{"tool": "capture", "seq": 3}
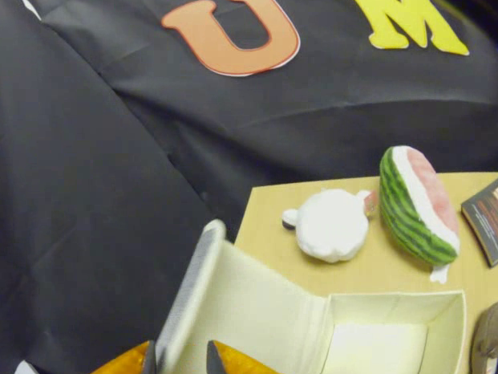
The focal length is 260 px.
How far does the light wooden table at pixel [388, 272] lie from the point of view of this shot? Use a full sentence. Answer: From the lens, the light wooden table at pixel [388, 272] is about 442mm away.
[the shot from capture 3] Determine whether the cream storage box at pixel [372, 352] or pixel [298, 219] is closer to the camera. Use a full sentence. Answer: In the comparison between the cream storage box at pixel [372, 352] and pixel [298, 219], the closer to the camera is the cream storage box at pixel [372, 352].
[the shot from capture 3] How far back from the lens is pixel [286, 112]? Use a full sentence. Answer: Along the camera's viewing axis, pixel [286, 112] is 705mm out.
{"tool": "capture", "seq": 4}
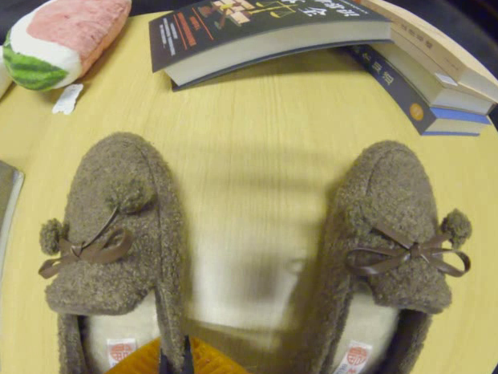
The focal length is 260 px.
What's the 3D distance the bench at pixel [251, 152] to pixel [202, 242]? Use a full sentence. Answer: The actual distance between the bench at pixel [251, 152] and pixel [202, 242] is close to 96mm.
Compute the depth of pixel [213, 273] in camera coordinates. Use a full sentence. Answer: Pixel [213, 273] lies at roughly 169mm from the camera.
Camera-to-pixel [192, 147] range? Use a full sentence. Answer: Pixel [192, 147] is at a depth of 221mm.
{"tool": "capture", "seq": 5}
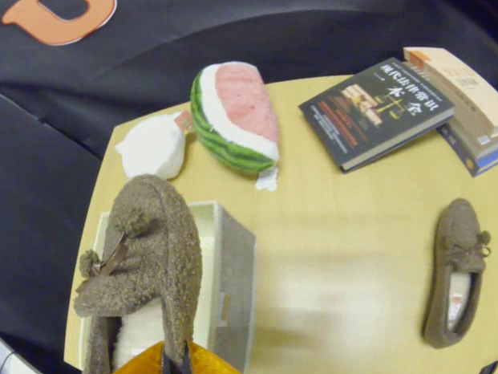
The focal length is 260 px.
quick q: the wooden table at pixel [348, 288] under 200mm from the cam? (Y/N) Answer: N
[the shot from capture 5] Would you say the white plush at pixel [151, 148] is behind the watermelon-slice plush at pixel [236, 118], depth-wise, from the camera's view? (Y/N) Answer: Y
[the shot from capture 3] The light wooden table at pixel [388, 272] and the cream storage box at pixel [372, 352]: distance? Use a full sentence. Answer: The real-world distance between the light wooden table at pixel [388, 272] and the cream storage box at pixel [372, 352] is approximately 190mm.
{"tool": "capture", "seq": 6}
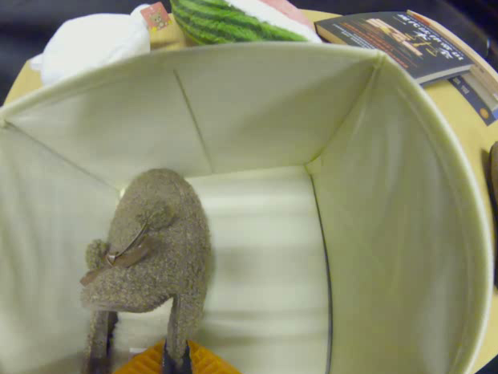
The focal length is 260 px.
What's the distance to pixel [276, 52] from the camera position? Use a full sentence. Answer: The z-distance from the camera to pixel [276, 52] is 96mm.
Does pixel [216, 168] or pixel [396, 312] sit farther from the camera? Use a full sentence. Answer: As for pixel [216, 168] and pixel [396, 312], the farther away is pixel [216, 168].
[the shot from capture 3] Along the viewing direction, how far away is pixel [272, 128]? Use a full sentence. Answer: Looking through the camera, pixel [272, 128] is about 753mm away.
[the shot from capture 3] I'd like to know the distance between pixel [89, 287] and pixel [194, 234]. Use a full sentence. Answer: Pixel [89, 287] and pixel [194, 234] sit about 462mm from each other.
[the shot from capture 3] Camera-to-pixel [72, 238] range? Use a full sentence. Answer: In camera coordinates, pixel [72, 238] has a depth of 586mm.
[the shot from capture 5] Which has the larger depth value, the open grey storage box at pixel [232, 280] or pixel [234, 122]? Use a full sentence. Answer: Depth comparison of the open grey storage box at pixel [232, 280] and pixel [234, 122]: the farther is pixel [234, 122].
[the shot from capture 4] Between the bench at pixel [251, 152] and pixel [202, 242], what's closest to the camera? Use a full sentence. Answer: Comparing the bench at pixel [251, 152] and pixel [202, 242], the smaller distance from the camera belongs to pixel [202, 242].
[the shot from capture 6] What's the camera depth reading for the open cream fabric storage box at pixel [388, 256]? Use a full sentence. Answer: The open cream fabric storage box at pixel [388, 256] is at a depth of 120mm.
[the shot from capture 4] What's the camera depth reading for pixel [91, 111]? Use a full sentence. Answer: In camera coordinates, pixel [91, 111] has a depth of 249mm.
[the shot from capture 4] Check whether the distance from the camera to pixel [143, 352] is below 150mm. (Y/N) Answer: Y
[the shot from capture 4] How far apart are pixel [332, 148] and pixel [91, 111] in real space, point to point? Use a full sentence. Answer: A straight line from pixel [332, 148] to pixel [91, 111] would be 261mm long.
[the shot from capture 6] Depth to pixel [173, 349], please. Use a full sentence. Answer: Pixel [173, 349] has a depth from the camera of 100mm.
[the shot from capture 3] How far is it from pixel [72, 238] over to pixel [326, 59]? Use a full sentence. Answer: Between pixel [72, 238] and pixel [326, 59], the distance is 888mm.
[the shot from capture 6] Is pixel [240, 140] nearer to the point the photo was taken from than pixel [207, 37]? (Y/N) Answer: Y
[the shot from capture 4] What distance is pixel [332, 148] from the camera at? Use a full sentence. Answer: From the look of it, pixel [332, 148] is 224mm from the camera.
